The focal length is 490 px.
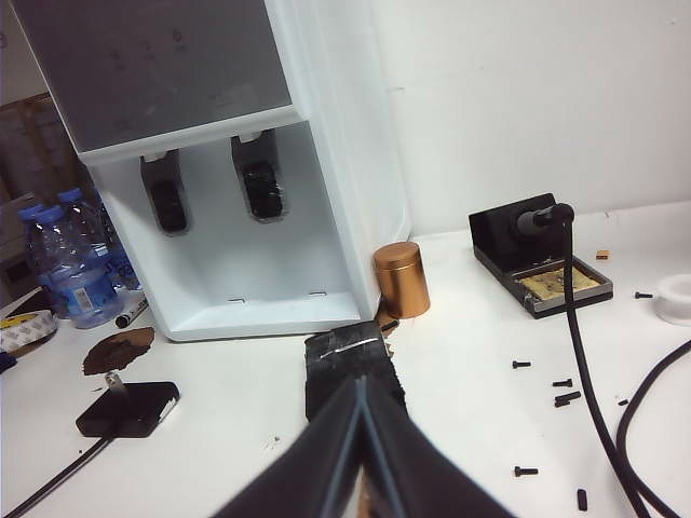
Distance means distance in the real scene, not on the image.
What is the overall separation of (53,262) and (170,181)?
0.29 m

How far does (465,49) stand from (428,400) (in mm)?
404

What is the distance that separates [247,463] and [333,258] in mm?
211

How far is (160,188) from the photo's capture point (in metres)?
0.46

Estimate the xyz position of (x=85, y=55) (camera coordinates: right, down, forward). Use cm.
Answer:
(-21.5, -16.4, 39.9)

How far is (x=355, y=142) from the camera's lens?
1.504 ft

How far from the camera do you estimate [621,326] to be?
0.40m

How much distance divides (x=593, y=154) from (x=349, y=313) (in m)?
0.35

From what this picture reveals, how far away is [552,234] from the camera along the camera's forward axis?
47.7 centimetres

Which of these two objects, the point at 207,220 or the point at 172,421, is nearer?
the point at 172,421

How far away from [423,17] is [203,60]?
29.3cm

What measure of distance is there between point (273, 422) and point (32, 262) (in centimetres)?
46.3

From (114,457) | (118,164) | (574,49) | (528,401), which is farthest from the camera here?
(574,49)

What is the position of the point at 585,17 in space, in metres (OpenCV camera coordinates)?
(0.248, -0.255, 0.522)

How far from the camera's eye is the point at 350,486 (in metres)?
0.07

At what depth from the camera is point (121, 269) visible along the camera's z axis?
2.332ft

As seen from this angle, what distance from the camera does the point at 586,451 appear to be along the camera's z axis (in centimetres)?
29.1

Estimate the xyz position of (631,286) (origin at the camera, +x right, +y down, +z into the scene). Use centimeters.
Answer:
(25.1, 2.6, 44.4)

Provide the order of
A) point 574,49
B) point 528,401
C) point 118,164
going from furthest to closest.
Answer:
point 574,49
point 118,164
point 528,401

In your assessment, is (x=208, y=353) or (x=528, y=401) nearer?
(x=528, y=401)

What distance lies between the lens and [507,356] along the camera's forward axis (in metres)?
0.39

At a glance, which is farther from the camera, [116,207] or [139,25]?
[116,207]

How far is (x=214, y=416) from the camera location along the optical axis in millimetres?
411
